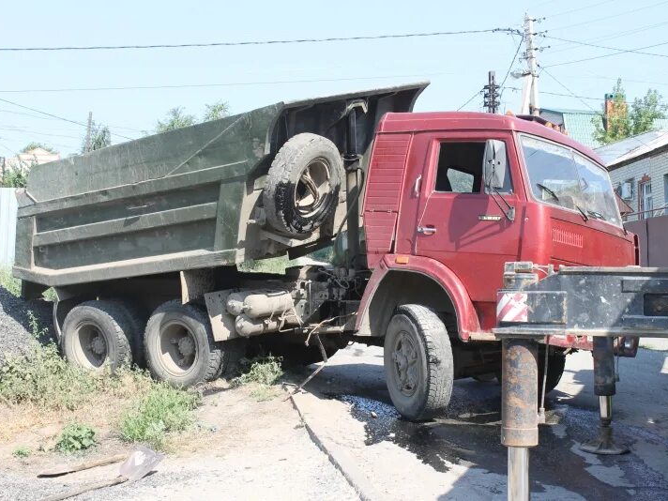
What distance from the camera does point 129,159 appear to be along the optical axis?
7.82 meters

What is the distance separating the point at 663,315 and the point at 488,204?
2.80 meters

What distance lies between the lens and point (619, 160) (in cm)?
2411

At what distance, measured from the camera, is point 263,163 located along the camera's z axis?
6902 mm

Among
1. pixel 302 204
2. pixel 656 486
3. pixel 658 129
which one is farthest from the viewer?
pixel 658 129

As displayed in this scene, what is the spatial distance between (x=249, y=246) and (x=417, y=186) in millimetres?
1775

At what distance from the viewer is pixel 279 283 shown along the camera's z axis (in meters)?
7.45

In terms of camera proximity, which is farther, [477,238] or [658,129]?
[658,129]

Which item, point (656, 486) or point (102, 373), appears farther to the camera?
point (102, 373)

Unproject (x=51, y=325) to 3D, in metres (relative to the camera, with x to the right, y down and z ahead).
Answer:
(-3.49, 0.92, 9.17)

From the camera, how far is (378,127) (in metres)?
6.69

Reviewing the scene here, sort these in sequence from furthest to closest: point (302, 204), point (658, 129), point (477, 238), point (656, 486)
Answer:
1. point (658, 129)
2. point (302, 204)
3. point (477, 238)
4. point (656, 486)

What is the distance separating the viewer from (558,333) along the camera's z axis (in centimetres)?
307

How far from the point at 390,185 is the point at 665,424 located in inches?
131

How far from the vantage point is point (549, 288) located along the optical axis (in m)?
3.10

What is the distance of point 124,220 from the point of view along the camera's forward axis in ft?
25.8

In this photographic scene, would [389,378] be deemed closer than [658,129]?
Yes

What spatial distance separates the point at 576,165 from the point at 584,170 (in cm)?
15

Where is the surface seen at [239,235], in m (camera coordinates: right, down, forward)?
(-0.89, -0.15, 6.97)

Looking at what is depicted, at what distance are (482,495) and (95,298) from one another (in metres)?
5.75

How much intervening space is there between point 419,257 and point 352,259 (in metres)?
1.43

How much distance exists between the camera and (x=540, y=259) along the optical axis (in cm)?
551

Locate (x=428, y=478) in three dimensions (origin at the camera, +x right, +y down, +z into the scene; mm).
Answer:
(612, 1477, 4778)
